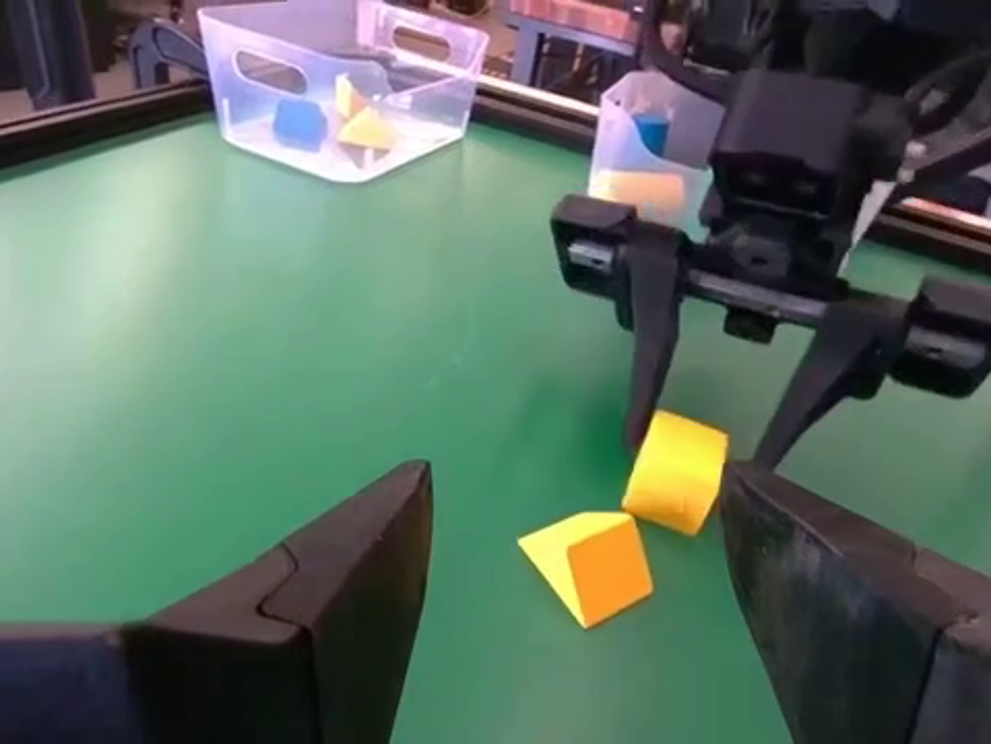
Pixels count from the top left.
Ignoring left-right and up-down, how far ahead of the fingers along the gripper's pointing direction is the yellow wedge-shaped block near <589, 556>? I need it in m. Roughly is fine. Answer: 0.09 m
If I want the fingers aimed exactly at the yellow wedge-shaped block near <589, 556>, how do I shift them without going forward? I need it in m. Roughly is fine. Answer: 0.01 m to the right and 0.07 m down
